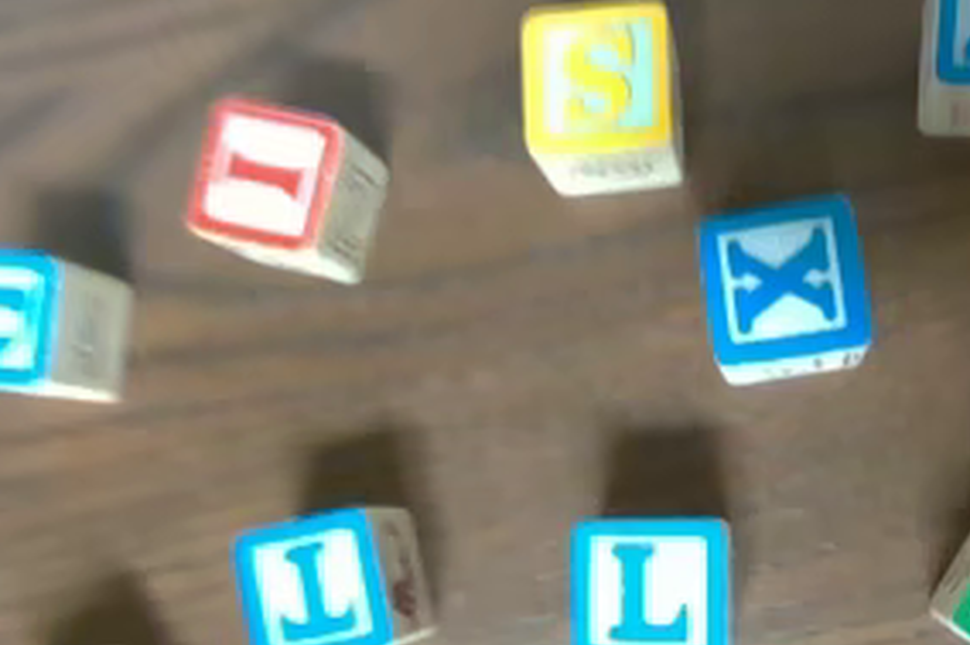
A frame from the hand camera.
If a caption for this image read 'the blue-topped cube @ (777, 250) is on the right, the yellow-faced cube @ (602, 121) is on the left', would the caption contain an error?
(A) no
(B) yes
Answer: A
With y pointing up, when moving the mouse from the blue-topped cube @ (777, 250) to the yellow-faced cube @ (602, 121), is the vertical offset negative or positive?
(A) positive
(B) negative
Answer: A
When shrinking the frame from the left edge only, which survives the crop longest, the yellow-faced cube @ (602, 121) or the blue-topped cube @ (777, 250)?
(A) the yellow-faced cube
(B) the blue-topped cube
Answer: B
